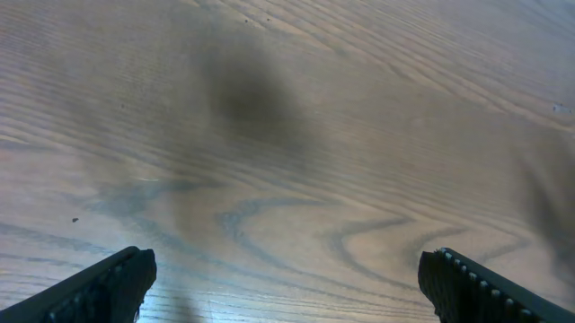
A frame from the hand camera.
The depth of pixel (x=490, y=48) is 44.6 cm.
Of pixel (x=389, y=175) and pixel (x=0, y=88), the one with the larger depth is pixel (x=389, y=175).
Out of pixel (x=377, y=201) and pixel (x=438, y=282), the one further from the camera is pixel (x=377, y=201).
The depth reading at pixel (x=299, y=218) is 29.5 cm.
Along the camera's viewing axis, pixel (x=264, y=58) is 31.9 cm out.
